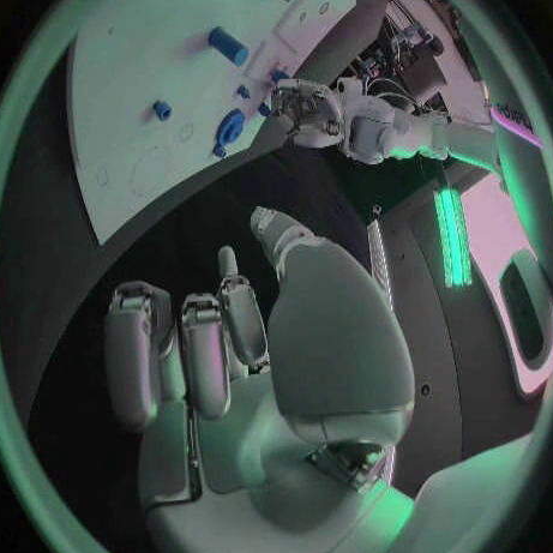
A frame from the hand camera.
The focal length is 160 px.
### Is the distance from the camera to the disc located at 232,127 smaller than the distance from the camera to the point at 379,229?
Yes

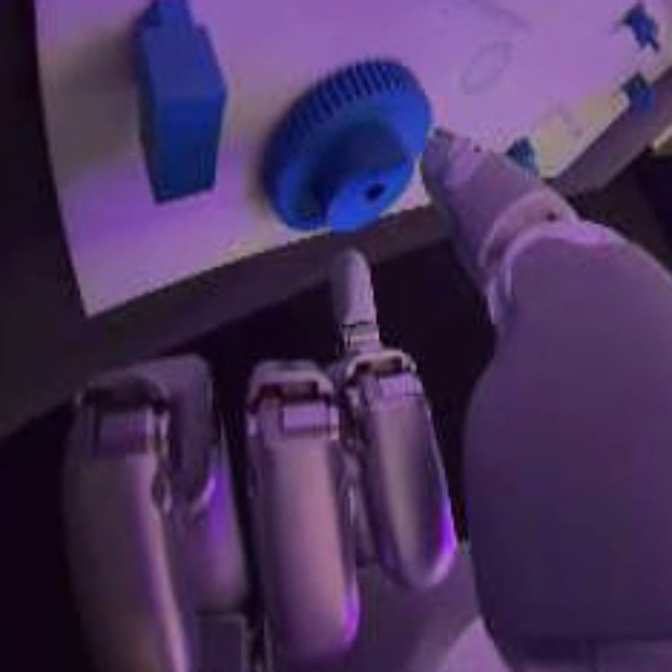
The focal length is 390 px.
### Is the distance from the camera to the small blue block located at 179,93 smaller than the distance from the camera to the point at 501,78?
Yes

